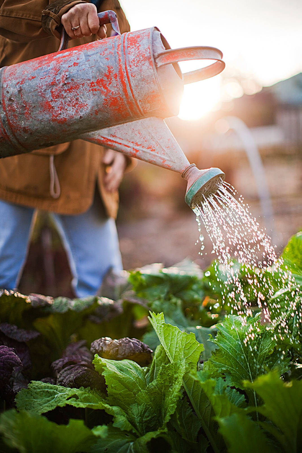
The estimated depth of the brass sprinkler nozzle at (201, 183) from the camera is 74.3 centimeters.
The estimated width of the brass sprinkler nozzle at (201, 183) is 7.9 centimeters.
The estimated depth of the watering can handle at (193, 55) from the camera is 74.4 centimeters.
